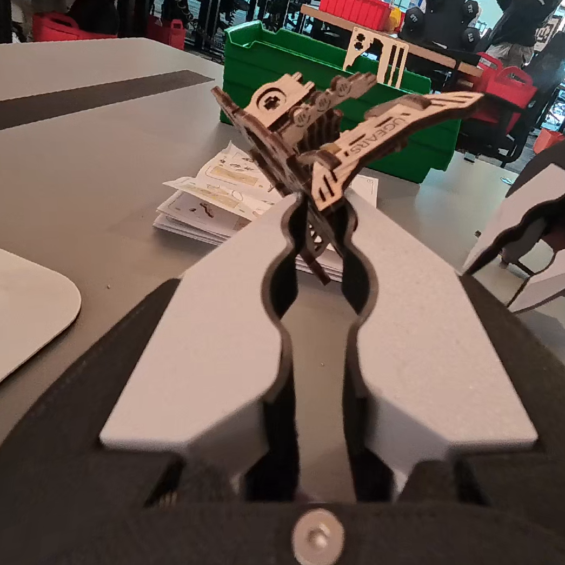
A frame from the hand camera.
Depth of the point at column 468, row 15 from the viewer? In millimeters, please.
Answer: That's 1562 mm.
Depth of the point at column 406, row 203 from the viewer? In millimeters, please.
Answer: That's 467 mm.
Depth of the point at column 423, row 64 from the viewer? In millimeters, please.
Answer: That's 1649 mm.
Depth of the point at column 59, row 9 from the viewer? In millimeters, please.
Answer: That's 2594 mm.
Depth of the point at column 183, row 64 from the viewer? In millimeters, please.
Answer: That's 701 mm.
